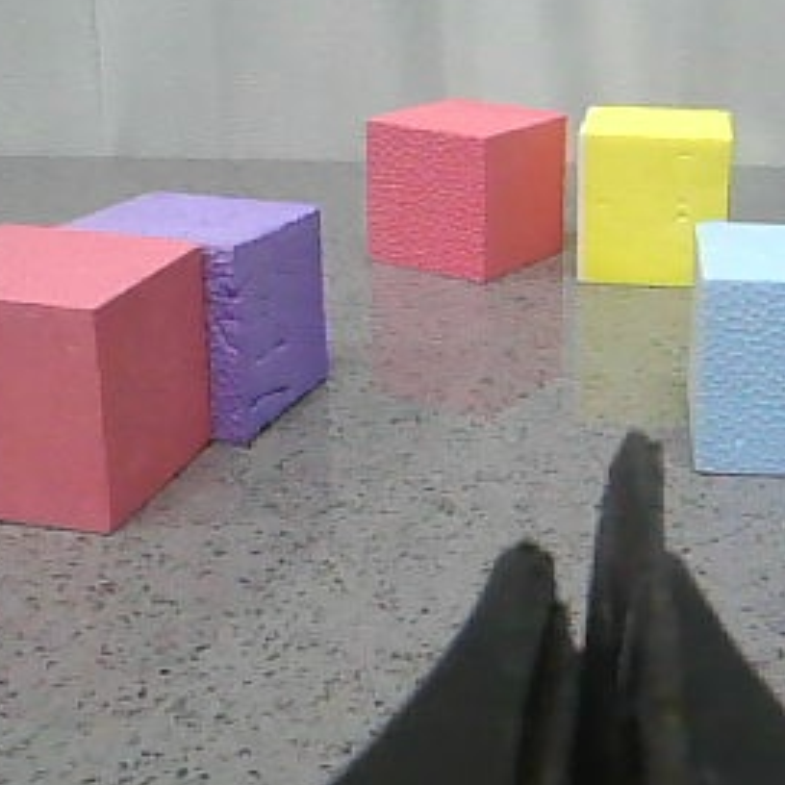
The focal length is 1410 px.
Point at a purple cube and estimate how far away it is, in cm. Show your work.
Pixel: (229, 304)
Edge pixels: (178, 194), (312, 389)
Apparent size = √((312 - 178)² + (389 - 194)²) = 237 px
Real size ≈ 7.4 cm
Distance = focal length × real size / apparent size = 1410 × 7.4 / 237 = 44.0 cm
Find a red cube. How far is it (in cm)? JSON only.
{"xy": [41, 370], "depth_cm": 34.8}
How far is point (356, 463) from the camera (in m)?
0.404
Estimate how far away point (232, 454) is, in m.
0.408
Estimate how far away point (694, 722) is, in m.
0.082
